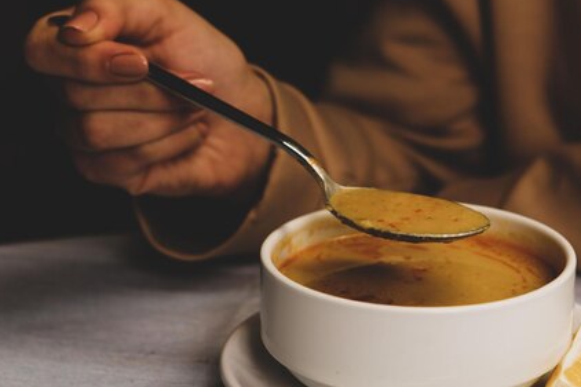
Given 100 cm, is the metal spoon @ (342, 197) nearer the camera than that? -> yes
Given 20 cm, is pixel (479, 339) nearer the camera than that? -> no
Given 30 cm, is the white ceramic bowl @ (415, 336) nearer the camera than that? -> no
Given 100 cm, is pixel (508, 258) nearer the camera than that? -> yes
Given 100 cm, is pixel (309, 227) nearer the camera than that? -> yes
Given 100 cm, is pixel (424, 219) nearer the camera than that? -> yes
